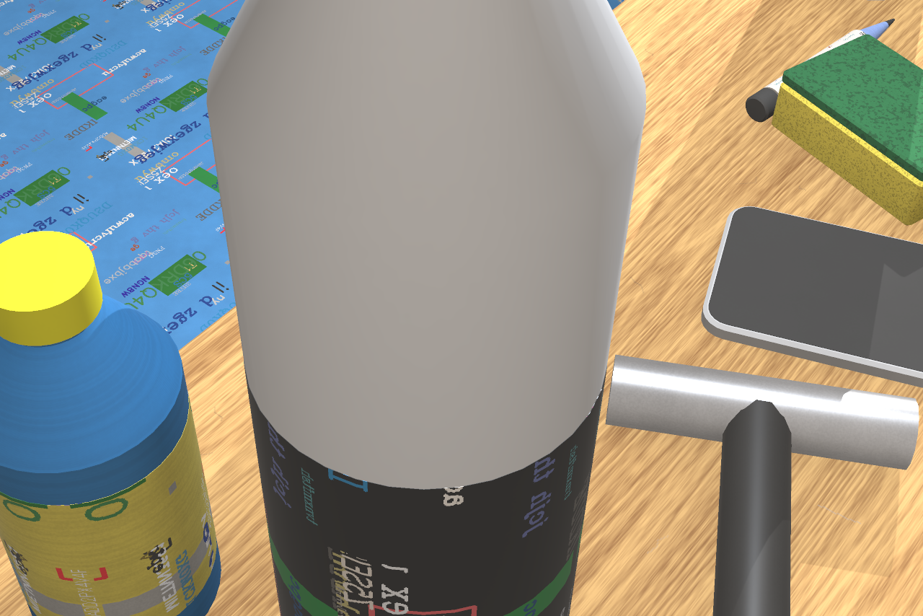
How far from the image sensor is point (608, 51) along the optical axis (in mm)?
250

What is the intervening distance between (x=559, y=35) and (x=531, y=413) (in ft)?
0.28

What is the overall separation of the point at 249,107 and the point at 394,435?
0.08m

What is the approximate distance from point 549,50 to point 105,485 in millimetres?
199

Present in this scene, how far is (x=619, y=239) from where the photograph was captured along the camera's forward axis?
0.27m

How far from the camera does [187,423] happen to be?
391 millimetres

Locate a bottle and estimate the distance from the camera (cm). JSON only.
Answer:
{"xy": [96, 446], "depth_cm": 36.0}

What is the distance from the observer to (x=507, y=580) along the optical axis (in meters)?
0.33

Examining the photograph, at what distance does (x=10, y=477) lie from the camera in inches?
14.27

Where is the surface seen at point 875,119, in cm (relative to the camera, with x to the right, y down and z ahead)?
(18.3, -8.3, 58.7)

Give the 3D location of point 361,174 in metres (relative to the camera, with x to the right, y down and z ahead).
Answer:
(-0.018, -0.024, 0.236)

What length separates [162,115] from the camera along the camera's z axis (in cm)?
178.2

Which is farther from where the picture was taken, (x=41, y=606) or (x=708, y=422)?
(x=708, y=422)

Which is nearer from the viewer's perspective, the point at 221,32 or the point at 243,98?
the point at 243,98

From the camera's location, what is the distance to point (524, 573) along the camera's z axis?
0.33 m

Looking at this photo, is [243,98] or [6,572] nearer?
[243,98]

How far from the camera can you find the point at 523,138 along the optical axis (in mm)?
236

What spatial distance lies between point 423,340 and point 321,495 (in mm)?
66
